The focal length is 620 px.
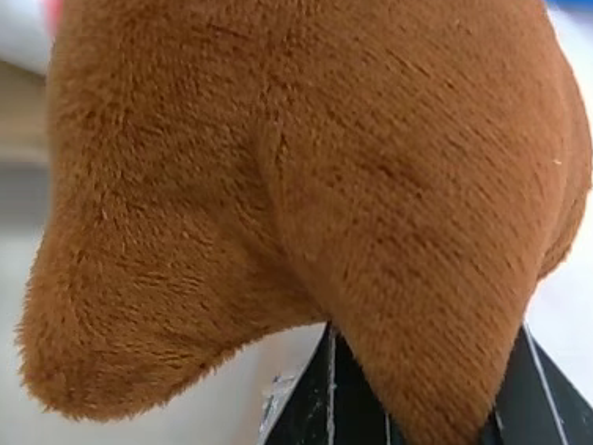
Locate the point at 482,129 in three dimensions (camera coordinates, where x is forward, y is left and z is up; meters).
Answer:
(0.066, -0.020, 0.010)

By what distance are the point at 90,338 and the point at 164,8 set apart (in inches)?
1.69

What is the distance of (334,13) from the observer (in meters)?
0.071

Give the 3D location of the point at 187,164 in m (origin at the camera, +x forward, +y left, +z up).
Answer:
(0.078, 0.013, 0.007)

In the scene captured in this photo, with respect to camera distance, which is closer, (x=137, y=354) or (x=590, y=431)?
(x=590, y=431)

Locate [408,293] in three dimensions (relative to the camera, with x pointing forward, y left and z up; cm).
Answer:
(6.3, -1.2, -0.7)

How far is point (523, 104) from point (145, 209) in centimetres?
4.8

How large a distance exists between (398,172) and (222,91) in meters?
0.024

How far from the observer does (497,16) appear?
0.235 ft

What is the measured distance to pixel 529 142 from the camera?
0.222 ft

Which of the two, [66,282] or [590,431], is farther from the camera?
[66,282]

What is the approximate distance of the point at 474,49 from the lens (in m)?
0.069

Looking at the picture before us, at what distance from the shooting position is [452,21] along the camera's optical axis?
70 millimetres

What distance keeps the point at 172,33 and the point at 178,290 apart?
32 mm

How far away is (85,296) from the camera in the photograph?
0.272 feet

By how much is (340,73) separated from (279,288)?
0.028m

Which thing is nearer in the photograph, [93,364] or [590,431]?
[590,431]

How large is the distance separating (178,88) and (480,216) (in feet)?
0.127

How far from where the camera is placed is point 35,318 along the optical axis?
88 millimetres

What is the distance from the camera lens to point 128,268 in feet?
0.269

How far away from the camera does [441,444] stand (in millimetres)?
63
